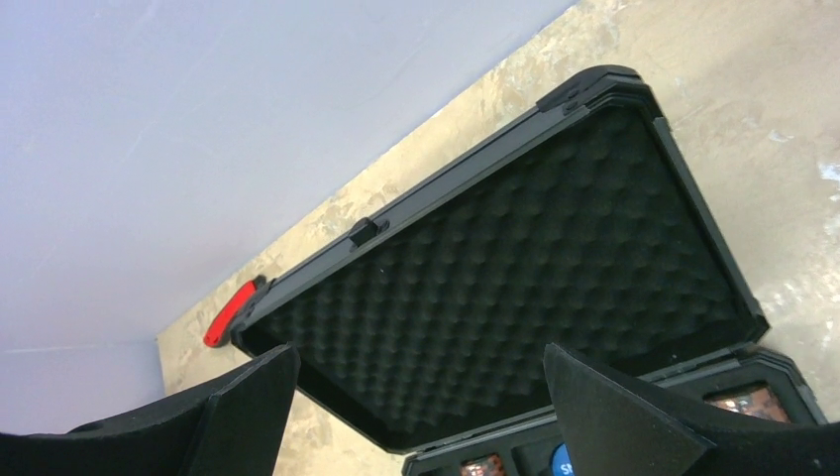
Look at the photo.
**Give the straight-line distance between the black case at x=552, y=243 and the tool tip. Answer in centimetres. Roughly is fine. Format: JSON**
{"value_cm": 16}

